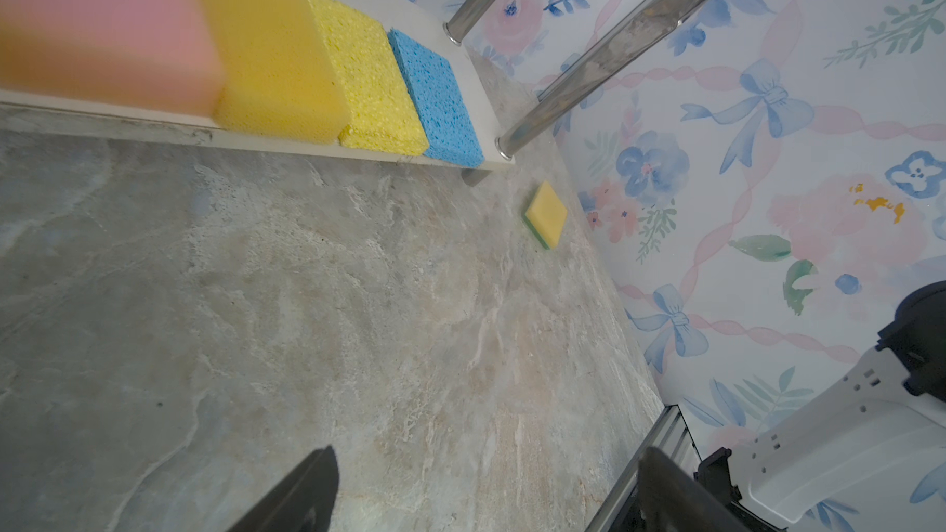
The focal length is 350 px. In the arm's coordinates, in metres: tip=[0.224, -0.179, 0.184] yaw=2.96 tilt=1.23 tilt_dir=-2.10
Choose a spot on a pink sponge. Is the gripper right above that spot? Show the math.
Pink sponge: at (101, 25)
Where the gripper would land: (264, 506)
Offset right in the image ≈ -0.143 m
Offset up in the image ≈ 0.147 m
Image right, in the arm's axes = (cos(yaw), sin(yaw)) = (cos(2.96), sin(2.96)) = (-0.984, 0.181)
Image up, in the arm's axes = (-sin(yaw), cos(yaw)) = (-0.181, -0.984)
Move = offset right * image right + offset up * image up = -0.143 * (-0.984, 0.181) + 0.147 * (-0.181, -0.984) = (0.114, -0.171) m
Target = tip + move = (0.224, -0.179) + (0.114, -0.171) = (0.338, -0.350) m
Distance to move = sqrt(0.114^2 + (-0.171)^2) = 0.206 m
Lined up (within 0.02 m)? 0.206 >= 0.02, so no
